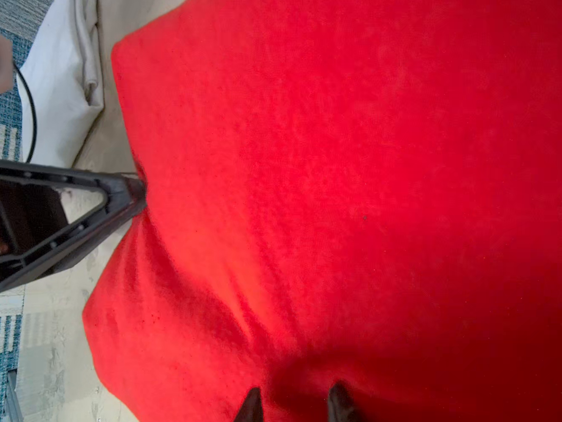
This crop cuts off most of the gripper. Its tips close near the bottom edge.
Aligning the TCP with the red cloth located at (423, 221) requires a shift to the right.
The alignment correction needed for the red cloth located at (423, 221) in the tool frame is 3.5 centimetres to the right and 5.8 centimetres up.
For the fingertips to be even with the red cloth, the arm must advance 0.9 centimetres.
